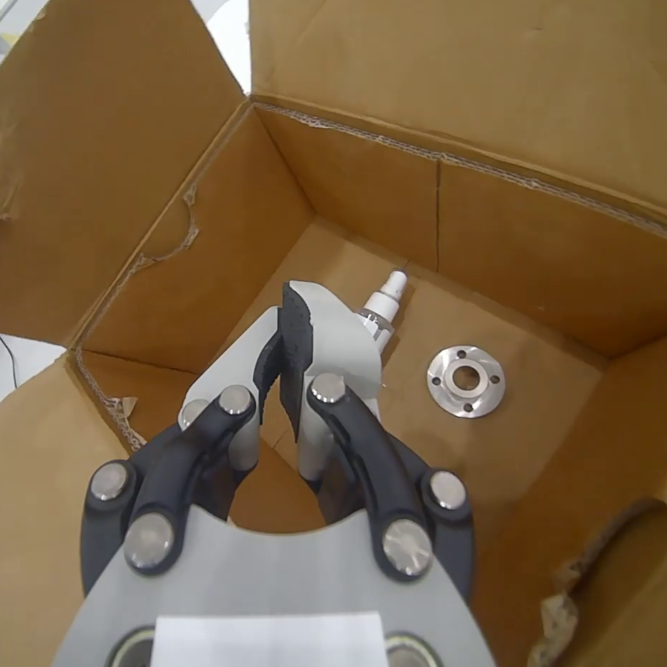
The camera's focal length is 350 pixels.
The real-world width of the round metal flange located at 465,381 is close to 2.3 in.
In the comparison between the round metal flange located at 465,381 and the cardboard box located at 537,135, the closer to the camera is the cardboard box.
